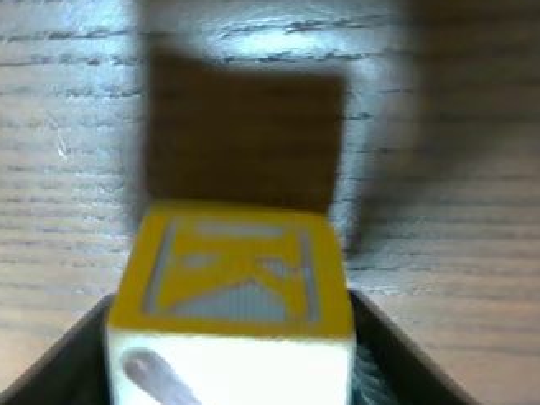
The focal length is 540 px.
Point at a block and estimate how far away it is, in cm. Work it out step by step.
Position in the image: (231, 318)
Opposite edges: (107, 321), (351, 321)
Size in pixels = 351 - 107 = 244 px
Real size: about 3.1 cm
Distance = focal length * real size / size in pixels = 540 * 3.1 / 244 = 6.9 cm
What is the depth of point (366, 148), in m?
0.077
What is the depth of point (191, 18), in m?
0.066
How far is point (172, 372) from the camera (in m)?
0.068
